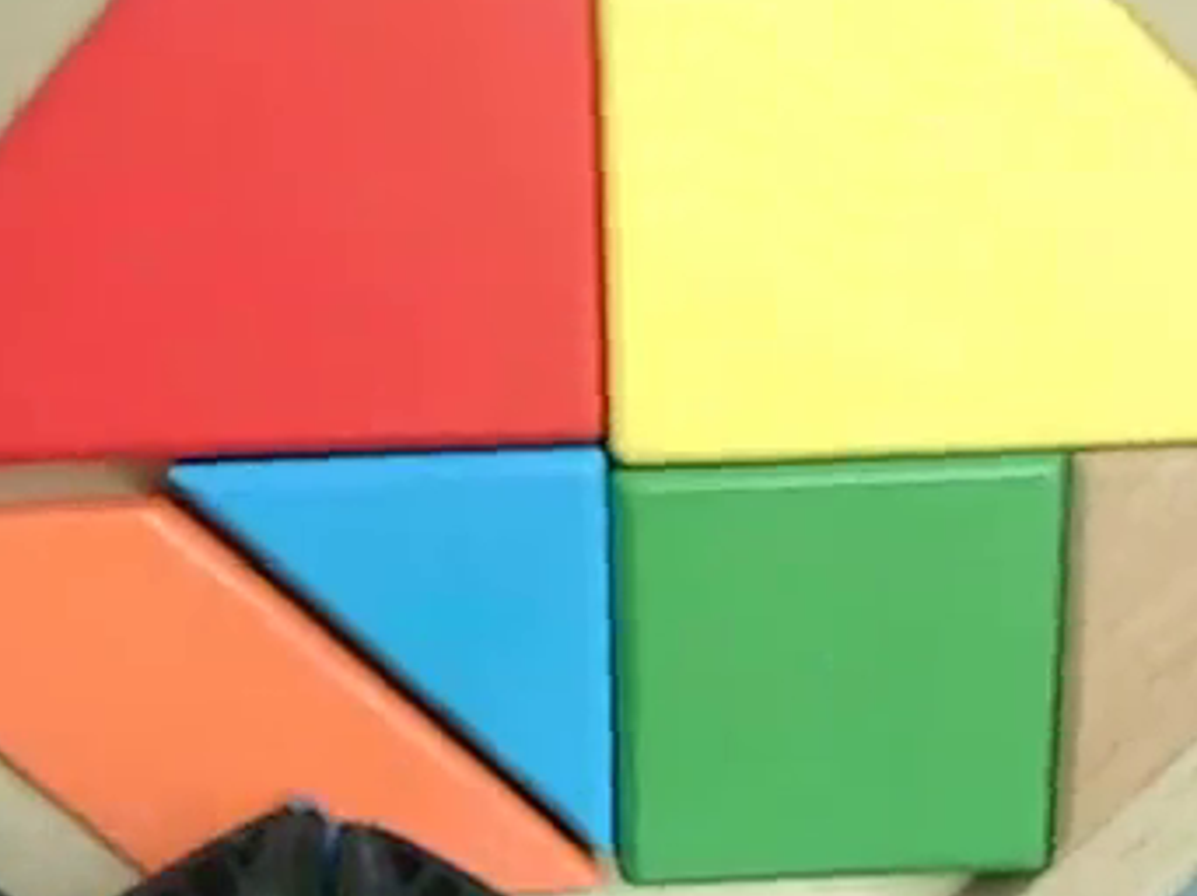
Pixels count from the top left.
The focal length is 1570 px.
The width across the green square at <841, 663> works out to 3.5 cm.
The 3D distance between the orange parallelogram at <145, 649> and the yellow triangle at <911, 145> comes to 7.0 cm.
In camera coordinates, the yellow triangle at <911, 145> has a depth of 11.6 cm.
